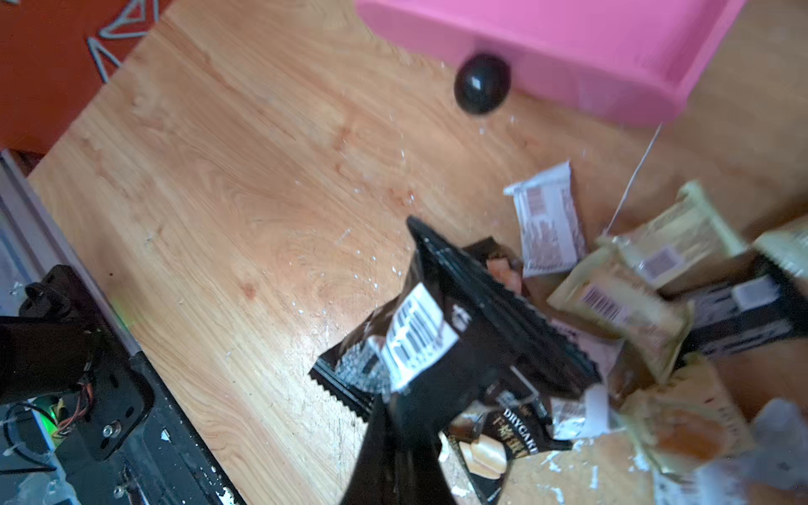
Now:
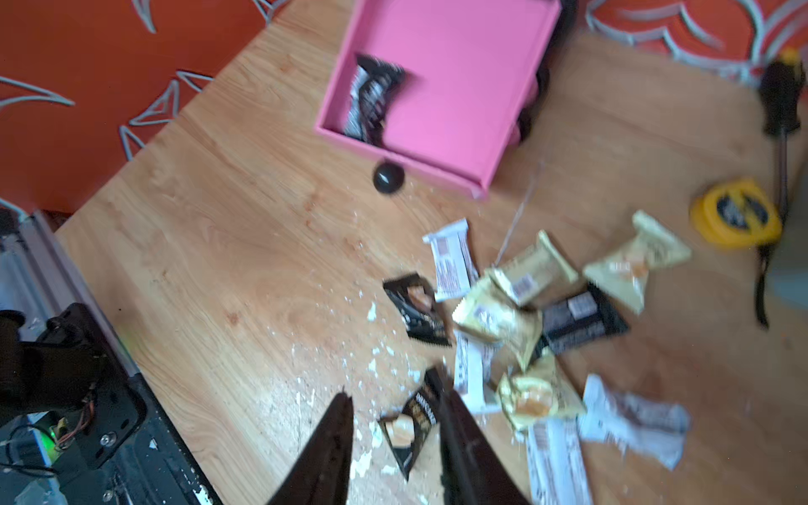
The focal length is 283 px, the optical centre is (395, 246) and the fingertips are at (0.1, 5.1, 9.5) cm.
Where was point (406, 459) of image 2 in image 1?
[491, 494]
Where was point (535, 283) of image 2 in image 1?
[680, 258]
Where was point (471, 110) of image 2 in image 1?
out of view
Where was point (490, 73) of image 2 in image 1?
out of view
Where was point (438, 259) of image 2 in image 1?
[529, 218]
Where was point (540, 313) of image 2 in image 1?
[692, 304]
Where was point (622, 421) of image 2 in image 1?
out of view
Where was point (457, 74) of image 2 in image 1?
out of view
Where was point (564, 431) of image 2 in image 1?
[723, 471]
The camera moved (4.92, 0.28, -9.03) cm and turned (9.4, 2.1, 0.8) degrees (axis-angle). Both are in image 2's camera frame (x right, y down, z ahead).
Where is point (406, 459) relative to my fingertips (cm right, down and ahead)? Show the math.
In image 1: (491, 494)
Lens distortion: small
Corrected for the turn = (491, 494) rotated by (-9.4, -2.1, -0.8) degrees = (500, 585)
Parallax in y = 585 - 459 = 126 px
Pixels from centre = 585 - 246 = 339 px
Depth = (focal length · move down - pixels from centre · move ahead) / parallax = (283 · 0.28 - 339 · (-9.03)) / 126 = (79.24 - (-3061.17)) / 126 = 3140.41 / 126 = 24.9 cm
Right of the camera ≈ 0.9 cm
Down from the camera ≈ 17.5 cm
Offset = (right, down, depth) - fingertips = (0.9, 17.5, 24.9) - (0.1, 5.1, 9.5) = (0.8, 12.4, 15.4) cm
Between the fingers? no
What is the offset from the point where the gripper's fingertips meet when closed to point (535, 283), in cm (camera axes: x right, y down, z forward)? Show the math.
In image 1: (680, 258)
Lens distortion: small
Corrected for the turn = (680, 258) rotated by (-9.4, -2.1, -0.8) degrees = (665, 300)
Parallax in x = 665 - 535 = 130 px
Pixels from centre = 665 - 395 = 270 px
Depth = (focal length · move right - pixels from centre · move ahead) / parallax = (283 · 4.92 - 270 · (-9.03)) / 130 = (1392.36 - (-2438.1)) / 130 = 3830.46 / 130 = 29.5 cm
Right of the camera ≈ 14.6 cm
Down from the camera ≈ 3.6 cm
Offset = (right, down, depth) - fingertips = (14.6, 3.6, 29.5) - (0.1, 5.1, 9.5) = (14.5, -1.5, 20.0) cm
Between the fingers? no
